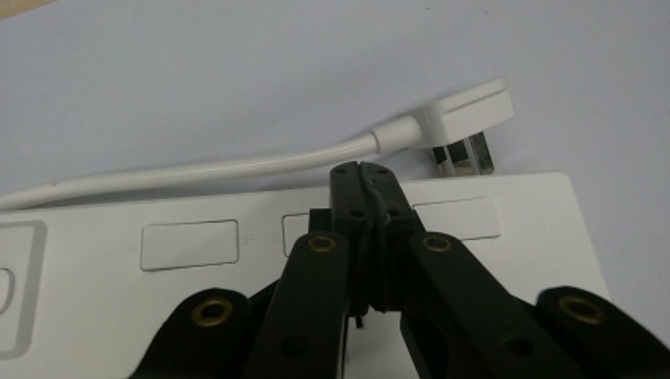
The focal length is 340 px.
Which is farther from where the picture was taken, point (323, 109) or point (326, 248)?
point (323, 109)

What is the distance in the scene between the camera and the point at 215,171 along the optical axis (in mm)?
125

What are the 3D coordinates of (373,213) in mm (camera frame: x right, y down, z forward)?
(10, 6, 83)

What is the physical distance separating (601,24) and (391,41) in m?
0.12

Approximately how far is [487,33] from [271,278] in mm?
164

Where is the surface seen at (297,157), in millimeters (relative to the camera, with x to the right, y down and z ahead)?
(-13, -12, 127)

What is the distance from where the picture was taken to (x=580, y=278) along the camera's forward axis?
0.372 ft

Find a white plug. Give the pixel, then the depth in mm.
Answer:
[465, 114], 121 mm

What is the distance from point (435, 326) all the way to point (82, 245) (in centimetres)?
10.5

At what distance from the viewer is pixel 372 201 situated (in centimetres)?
8.6

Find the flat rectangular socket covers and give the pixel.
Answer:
(190, 243)

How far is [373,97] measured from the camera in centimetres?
16.0

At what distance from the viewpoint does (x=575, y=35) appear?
7.18 inches

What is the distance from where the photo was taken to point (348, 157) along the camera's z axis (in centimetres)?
12.9

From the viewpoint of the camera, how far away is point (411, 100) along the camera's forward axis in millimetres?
161

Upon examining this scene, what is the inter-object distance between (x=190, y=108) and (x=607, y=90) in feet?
0.67

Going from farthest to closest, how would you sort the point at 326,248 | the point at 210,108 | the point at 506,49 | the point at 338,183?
the point at 506,49 > the point at 210,108 > the point at 338,183 > the point at 326,248

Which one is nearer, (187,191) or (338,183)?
(338,183)

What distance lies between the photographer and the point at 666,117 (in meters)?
0.17
